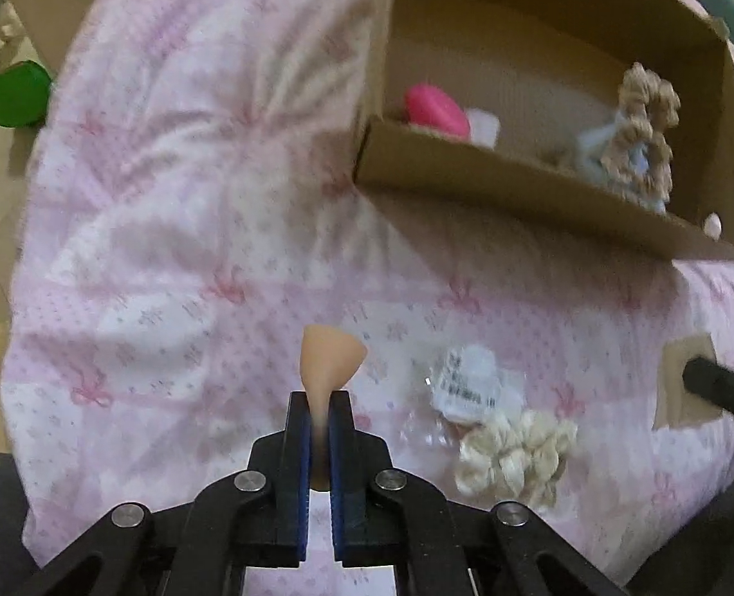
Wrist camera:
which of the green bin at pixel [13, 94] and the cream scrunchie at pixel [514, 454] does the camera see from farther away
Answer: green bin
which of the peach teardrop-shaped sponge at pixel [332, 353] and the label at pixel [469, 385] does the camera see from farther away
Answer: label
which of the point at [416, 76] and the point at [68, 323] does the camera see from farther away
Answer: point at [416, 76]
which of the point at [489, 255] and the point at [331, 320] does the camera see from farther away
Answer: point at [489, 255]
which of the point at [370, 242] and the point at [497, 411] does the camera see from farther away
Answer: point at [370, 242]
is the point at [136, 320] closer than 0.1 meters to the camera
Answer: No.
